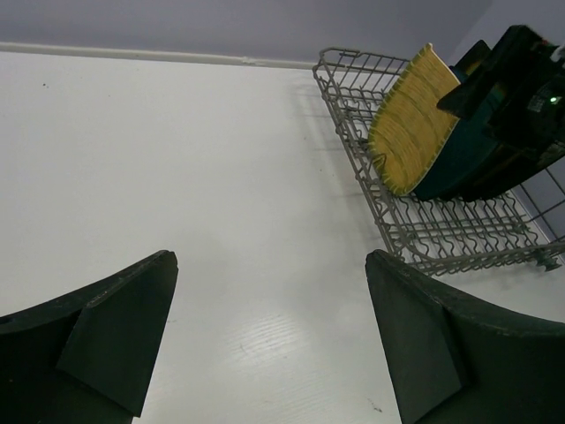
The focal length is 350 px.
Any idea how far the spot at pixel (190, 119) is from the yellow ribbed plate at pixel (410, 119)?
approximately 0.349 m
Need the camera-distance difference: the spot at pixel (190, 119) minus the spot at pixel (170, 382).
approximately 0.199 m
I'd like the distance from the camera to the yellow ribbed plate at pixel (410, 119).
approximately 0.529 m
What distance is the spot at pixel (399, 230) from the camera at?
approximately 0.545 m
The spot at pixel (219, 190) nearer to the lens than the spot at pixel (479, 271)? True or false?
true
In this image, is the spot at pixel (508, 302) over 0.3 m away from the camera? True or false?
true
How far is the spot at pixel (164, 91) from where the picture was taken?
approximately 0.573 m
